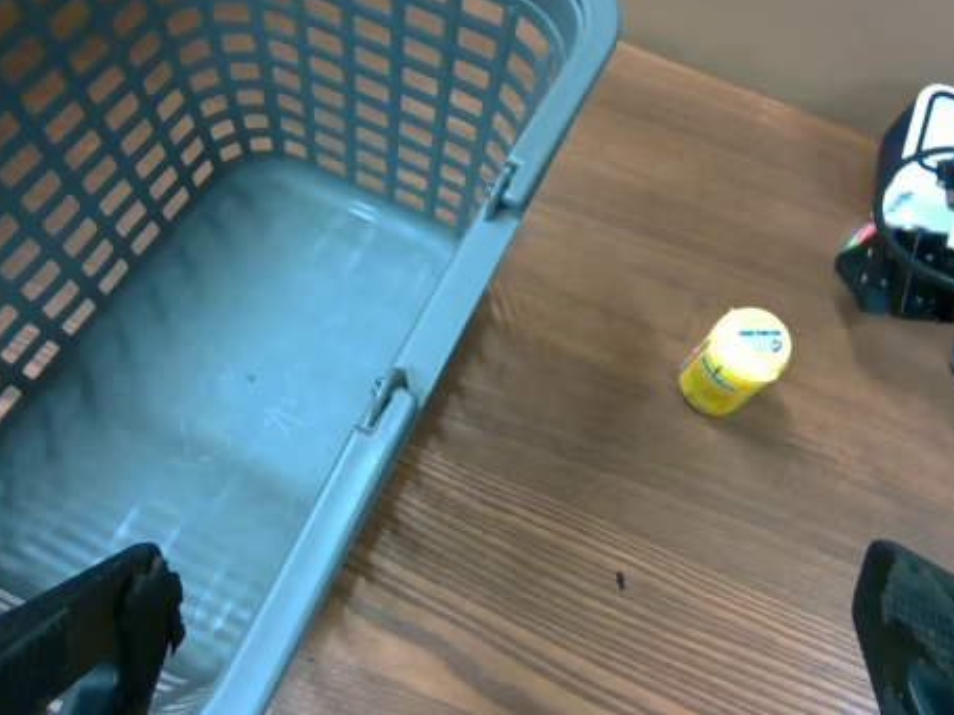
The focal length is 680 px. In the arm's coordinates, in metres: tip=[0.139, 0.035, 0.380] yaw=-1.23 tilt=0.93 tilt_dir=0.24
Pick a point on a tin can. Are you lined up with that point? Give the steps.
Tin can: pixel (732, 367)
Going straight down, the gripper lands at: (426, 658)
Error right in the image ≈ 0.202 m
Error up in the image ≈ 0.188 m
Image right, in the arm's axes = (cos(yaw), sin(yaw)) = (cos(-1.23), sin(-1.23)) = (0.334, -0.942)
Image up, in the arm's axes = (-sin(yaw), cos(yaw)) = (0.942, 0.334)
Move = error right × image right + error up × image up = 0.202 × (0.334, -0.942) + 0.188 × (0.942, 0.334) = (0.245, -0.127) m
New position = tip + move = (0.139, 0.035) + (0.245, -0.127) = (0.384, -0.092) m
Distance to move = √(0.245² + (-0.127)²) = 0.276 m
Lined up (within 0.02 m)? 0.276 ≥ 0.02, so no
